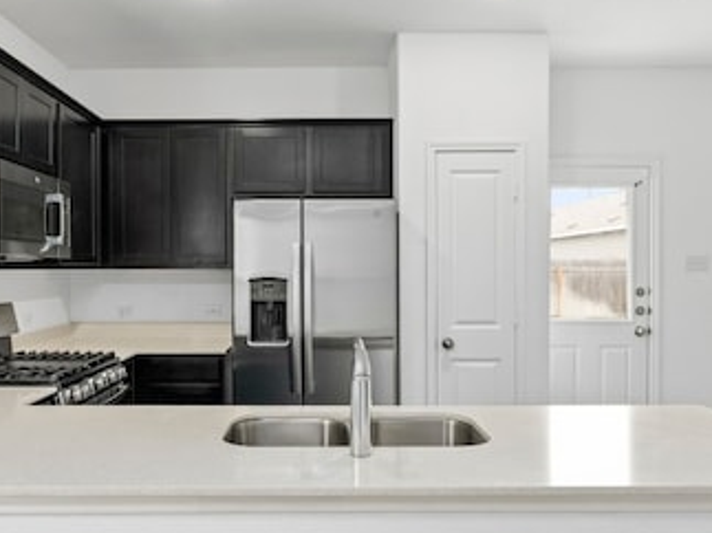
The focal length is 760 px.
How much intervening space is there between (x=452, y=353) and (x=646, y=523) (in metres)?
2.63

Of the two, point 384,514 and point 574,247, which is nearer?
point 384,514

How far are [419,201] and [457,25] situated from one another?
984 mm

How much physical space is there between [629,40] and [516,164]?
104 cm

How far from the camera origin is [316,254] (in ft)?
13.1

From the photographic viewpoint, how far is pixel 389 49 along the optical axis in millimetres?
4601

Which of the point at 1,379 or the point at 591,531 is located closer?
the point at 591,531

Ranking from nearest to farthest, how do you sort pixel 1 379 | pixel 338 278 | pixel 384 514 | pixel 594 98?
1. pixel 384 514
2. pixel 1 379
3. pixel 338 278
4. pixel 594 98

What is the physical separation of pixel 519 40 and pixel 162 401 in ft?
9.34

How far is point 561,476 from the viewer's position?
1.73m

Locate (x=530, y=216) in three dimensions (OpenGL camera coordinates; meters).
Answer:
(0.98, 0.28, -4.36)

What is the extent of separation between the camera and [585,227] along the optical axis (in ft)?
17.1

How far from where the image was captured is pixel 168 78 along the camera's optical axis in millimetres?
4983

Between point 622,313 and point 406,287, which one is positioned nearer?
point 406,287

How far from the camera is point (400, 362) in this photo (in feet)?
13.8

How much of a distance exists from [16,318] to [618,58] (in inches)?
156

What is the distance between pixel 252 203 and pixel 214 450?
7.38ft

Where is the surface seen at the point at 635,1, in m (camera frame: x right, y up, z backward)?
(1.40, 1.34, -3.88)

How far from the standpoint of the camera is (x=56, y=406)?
260cm

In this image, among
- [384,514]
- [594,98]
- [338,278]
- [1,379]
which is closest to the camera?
[384,514]

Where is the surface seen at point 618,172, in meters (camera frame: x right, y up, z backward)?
(1.75, 0.63, -5.18)

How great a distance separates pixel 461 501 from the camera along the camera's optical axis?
1.70 m

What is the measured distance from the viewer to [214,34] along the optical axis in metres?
4.25
